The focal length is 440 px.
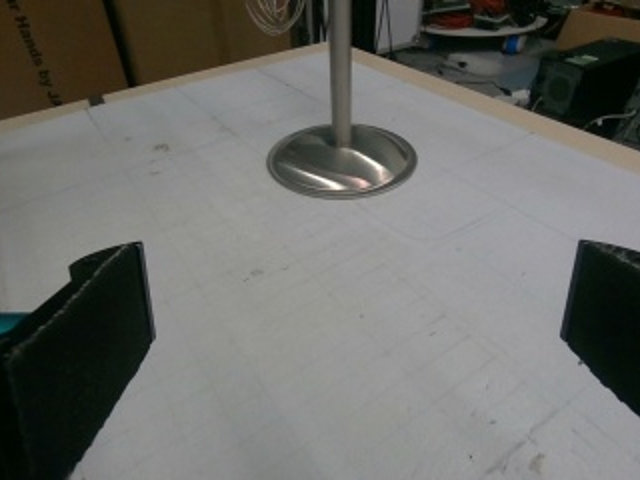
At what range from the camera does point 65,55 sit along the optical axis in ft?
5.559

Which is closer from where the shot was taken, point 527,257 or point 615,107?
point 527,257

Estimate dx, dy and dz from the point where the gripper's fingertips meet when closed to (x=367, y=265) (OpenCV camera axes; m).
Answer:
(0.028, 0.012, 0.205)

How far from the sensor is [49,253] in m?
0.345

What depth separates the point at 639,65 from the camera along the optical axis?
1606mm

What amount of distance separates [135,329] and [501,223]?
0.321 meters

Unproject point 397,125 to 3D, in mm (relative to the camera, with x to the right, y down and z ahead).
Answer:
(88, -131, 499)

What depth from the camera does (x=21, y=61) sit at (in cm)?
161.2

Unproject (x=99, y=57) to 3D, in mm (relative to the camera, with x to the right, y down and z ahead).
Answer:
(-920, -762, 1775)

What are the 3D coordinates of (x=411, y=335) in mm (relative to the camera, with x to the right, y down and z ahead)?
(55, 58, 266)

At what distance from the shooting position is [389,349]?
0.847 feet

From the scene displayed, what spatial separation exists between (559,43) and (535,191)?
2.644 meters

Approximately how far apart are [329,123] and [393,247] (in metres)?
0.232

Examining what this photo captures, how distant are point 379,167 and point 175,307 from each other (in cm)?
22.7

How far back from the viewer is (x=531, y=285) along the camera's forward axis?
293 millimetres

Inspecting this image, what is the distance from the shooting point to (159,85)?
0.645 metres

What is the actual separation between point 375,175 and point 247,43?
78.91 inches

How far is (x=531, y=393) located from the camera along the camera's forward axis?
0.232m

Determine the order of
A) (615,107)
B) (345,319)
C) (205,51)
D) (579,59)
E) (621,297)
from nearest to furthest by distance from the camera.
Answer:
1. (621,297)
2. (345,319)
3. (579,59)
4. (615,107)
5. (205,51)

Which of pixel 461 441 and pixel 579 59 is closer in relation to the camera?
pixel 461 441

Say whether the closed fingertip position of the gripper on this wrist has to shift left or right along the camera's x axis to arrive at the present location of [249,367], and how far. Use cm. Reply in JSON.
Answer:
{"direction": "left", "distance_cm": 4.7}

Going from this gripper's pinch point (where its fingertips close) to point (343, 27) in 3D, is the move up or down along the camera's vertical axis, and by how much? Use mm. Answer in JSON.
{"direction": "up", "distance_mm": 186}

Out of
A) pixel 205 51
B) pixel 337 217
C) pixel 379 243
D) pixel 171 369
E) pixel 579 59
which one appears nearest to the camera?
pixel 171 369

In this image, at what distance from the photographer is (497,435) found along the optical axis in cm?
21.5

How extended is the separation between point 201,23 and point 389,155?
6.185 feet

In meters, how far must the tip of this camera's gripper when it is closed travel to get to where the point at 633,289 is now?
0.061

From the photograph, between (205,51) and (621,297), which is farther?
(205,51)
